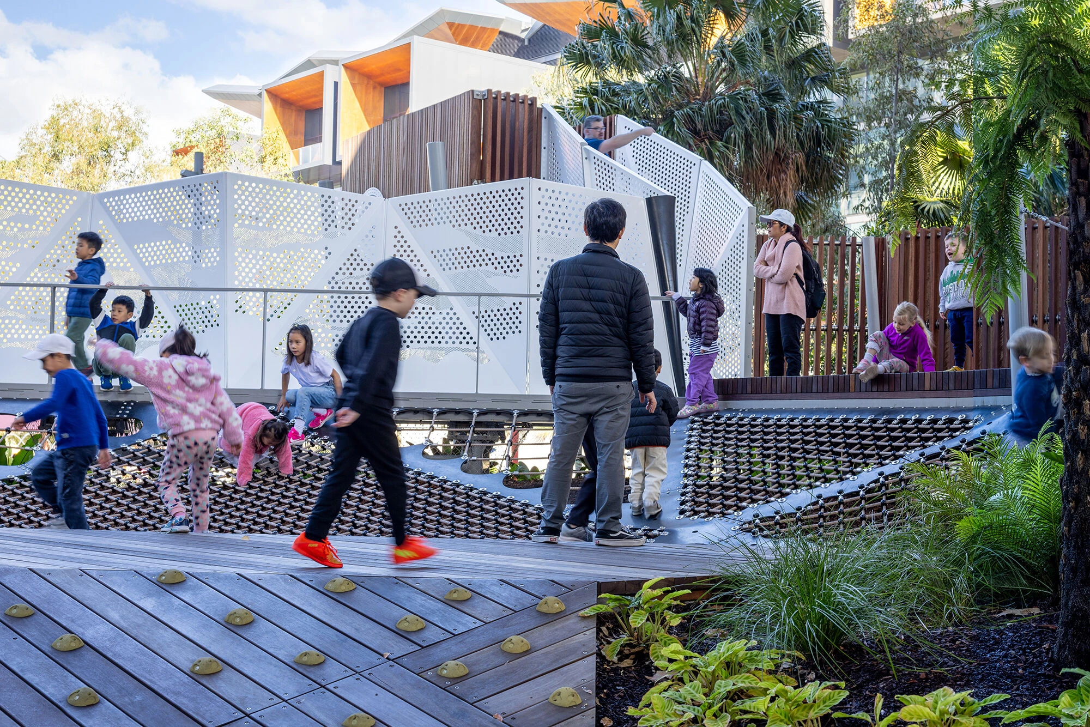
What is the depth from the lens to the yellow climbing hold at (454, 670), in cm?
310.2
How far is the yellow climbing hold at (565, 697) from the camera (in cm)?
299.0
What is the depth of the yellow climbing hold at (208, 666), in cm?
307.2
